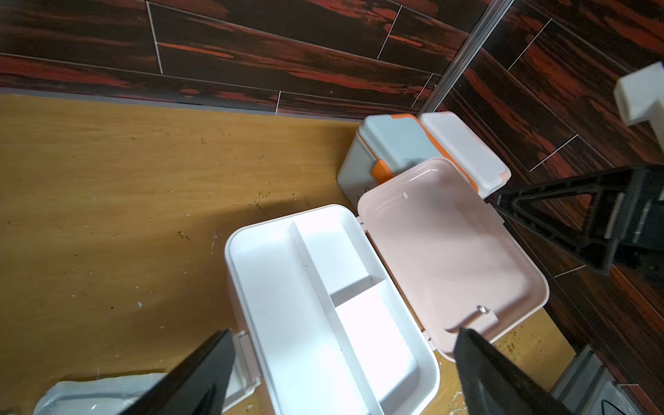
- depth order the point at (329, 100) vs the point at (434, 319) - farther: the point at (329, 100)
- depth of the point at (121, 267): 29 cm
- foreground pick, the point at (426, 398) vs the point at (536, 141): the point at (426, 398)
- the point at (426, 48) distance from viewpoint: 62 cm
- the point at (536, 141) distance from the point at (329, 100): 52 cm
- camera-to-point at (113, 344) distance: 25 cm
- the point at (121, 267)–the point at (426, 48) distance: 77 cm
